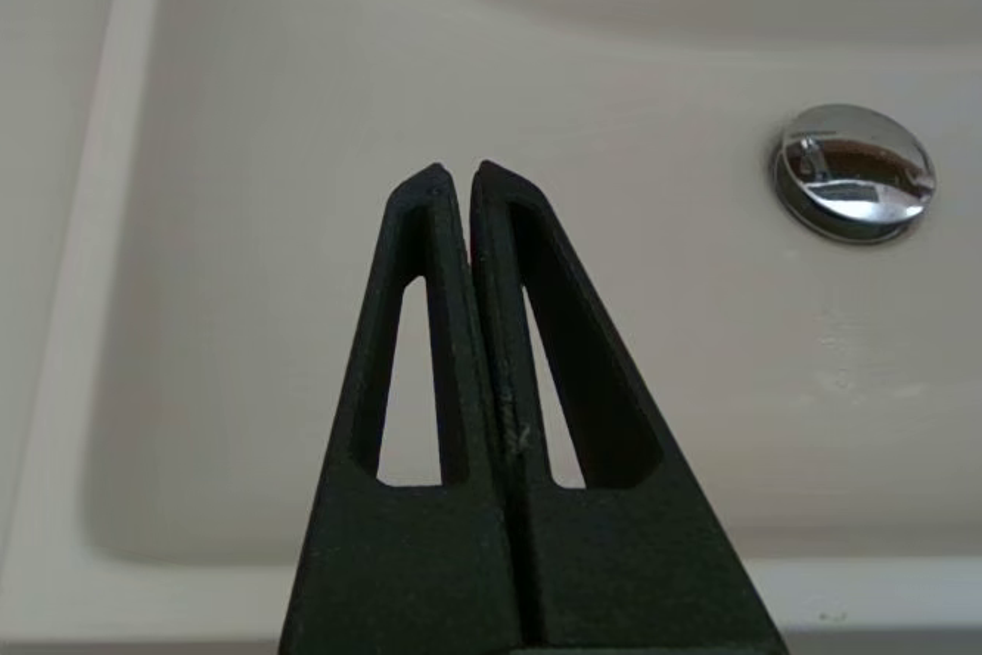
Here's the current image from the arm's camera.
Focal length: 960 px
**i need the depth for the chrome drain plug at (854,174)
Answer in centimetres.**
About 42.5 centimetres.

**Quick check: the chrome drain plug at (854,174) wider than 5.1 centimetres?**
Yes

